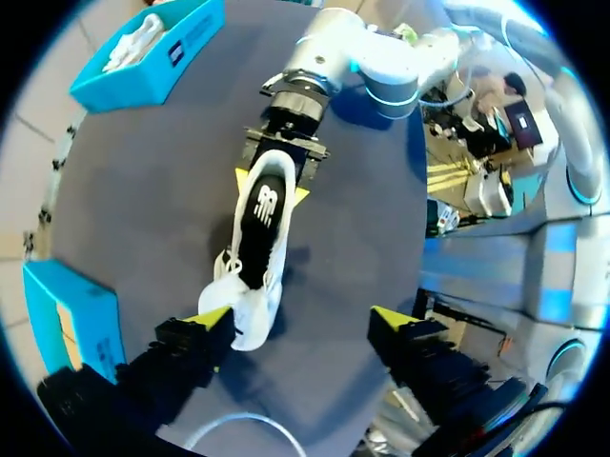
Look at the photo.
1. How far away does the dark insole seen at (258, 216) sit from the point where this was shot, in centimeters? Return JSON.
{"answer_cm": 29.7}
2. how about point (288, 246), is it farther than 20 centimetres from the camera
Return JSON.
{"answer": true}
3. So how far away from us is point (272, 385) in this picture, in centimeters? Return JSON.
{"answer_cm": 32.0}
